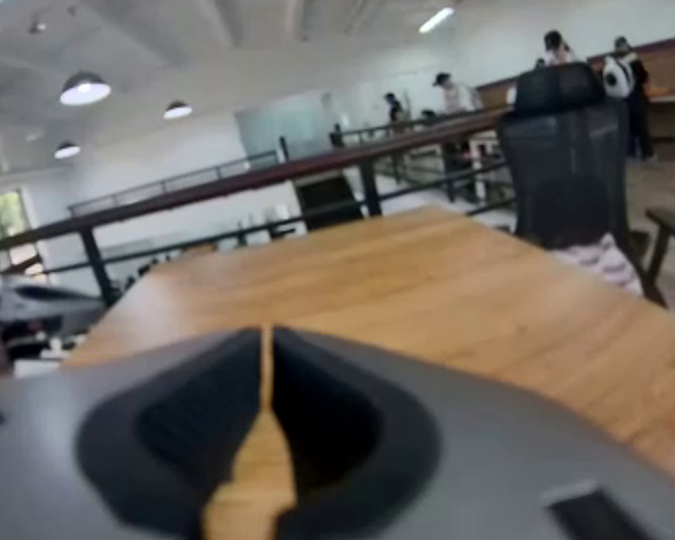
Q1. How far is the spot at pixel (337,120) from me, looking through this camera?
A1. about 5.55 m

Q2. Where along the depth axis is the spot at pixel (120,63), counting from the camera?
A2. about 3.47 m

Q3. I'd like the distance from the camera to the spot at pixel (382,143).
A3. about 1.10 m

